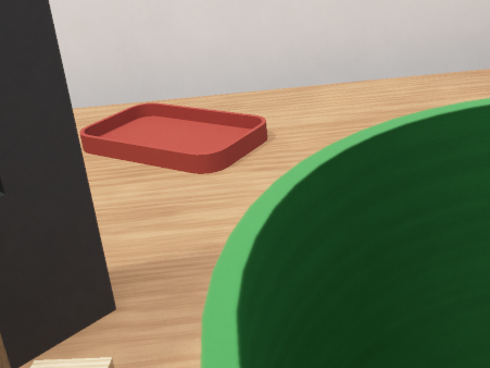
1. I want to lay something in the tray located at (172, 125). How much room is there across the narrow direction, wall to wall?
~2.4in
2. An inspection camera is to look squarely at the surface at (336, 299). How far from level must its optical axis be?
~0°
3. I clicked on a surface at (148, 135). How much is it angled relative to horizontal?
~0°
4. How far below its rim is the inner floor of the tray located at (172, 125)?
~0.4in
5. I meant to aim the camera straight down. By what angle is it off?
~65°
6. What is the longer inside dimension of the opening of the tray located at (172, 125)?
~4.1in
